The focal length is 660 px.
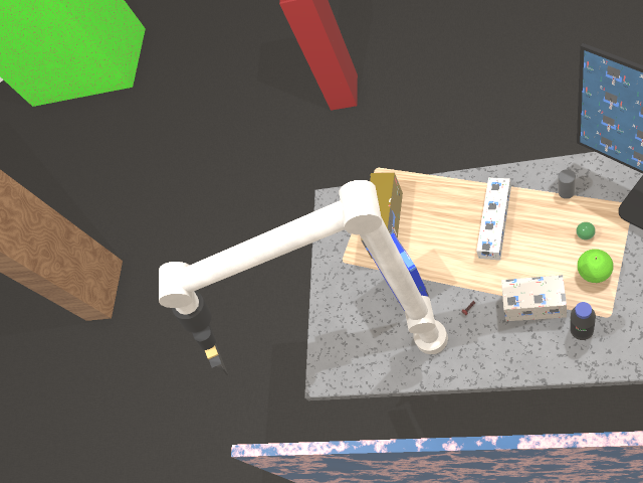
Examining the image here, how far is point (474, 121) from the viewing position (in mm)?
2717

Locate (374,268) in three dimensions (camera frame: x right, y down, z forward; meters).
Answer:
(0.126, 0.063, 1.564)

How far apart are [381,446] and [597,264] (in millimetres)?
617

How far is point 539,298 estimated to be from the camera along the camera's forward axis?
4.376 feet

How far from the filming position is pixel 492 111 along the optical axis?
8.897 ft

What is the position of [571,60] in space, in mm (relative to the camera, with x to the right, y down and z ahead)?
(1038, -750, 2703)

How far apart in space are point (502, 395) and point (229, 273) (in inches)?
57.11

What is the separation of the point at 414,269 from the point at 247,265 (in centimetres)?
45.6

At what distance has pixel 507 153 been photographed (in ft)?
8.528

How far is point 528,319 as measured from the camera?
138.9 cm

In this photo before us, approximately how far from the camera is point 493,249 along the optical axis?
144.6 cm

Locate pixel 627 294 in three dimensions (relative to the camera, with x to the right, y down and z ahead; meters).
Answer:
(0.638, 0.110, 1.351)

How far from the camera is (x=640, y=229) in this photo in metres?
1.403

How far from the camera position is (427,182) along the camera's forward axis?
5.330 ft

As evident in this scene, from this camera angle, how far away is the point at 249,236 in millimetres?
2808

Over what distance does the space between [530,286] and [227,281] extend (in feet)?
5.306
